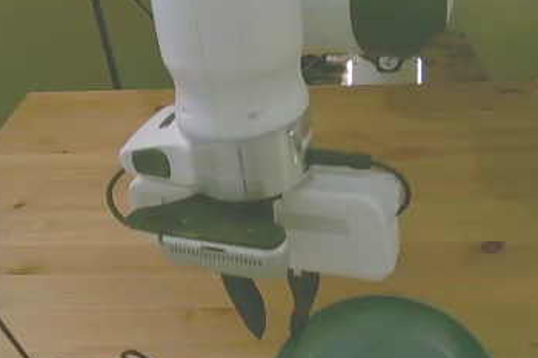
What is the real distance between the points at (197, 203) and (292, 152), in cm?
9.6
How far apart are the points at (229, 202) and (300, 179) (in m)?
0.049
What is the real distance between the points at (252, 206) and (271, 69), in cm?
10.1
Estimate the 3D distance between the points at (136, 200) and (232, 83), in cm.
15.2
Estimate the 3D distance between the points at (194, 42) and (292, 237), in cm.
15.9
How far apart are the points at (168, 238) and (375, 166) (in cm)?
17.7
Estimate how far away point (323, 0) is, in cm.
38.2
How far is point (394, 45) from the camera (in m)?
0.387
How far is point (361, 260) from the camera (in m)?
0.402
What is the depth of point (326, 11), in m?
0.385
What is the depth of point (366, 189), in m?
0.383
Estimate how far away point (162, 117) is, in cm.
43.0
